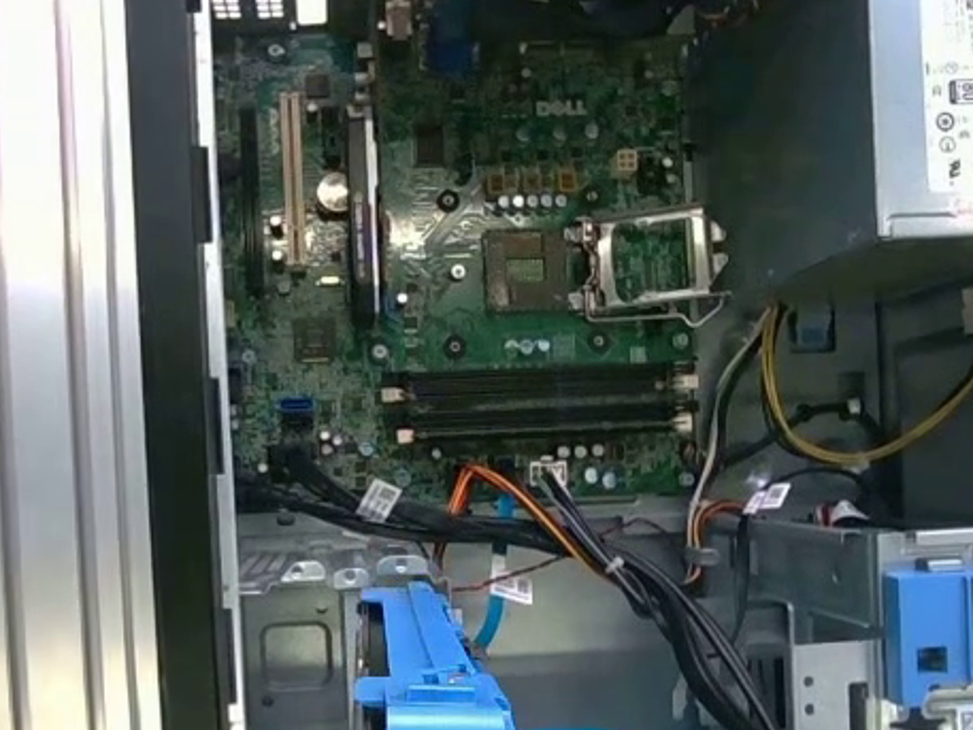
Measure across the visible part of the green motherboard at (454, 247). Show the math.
Real span ≈ 20.5 cm
Edge pixels: (452, 62), (457, 460)
Span in the image = √((457 − 452)² + (460 − 62)²) = 398 px
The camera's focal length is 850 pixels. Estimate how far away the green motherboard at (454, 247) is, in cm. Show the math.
Depth = focal length × real span / span in the image = 850 × 20.5 / 398 = 43.8 cm
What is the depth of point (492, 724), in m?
0.124
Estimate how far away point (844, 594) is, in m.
0.319
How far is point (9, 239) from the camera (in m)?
0.441
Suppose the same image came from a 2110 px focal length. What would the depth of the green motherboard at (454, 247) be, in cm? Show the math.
Depth = focal length × real span / span in the image = 2110 × 20.5 / 398 = 108.7 cm
